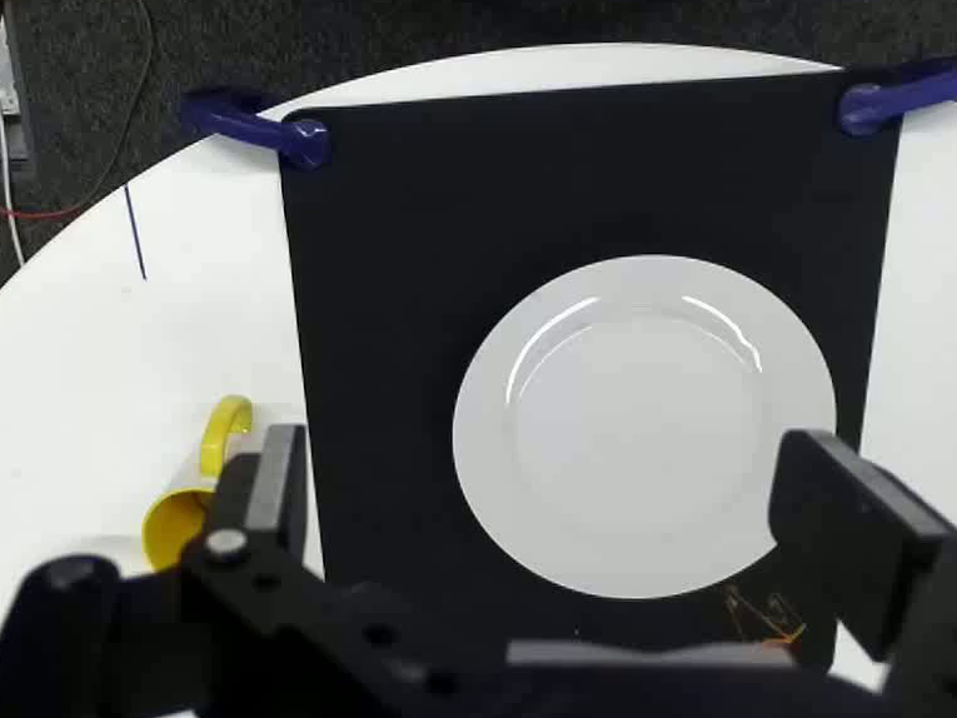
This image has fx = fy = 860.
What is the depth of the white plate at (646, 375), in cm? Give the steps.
True size ≈ 24.0 cm
Edges: (555, 580), (719, 267)
Size in the image = sqrt((719 - 555)^2 + (580 - 267)^2) = 353 px
Depth = focal length * true size / size in the image = 860 * 24.0 / 353 = 58.5 cm
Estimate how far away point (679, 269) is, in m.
0.525
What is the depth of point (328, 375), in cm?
59.8
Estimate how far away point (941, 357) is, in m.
0.545
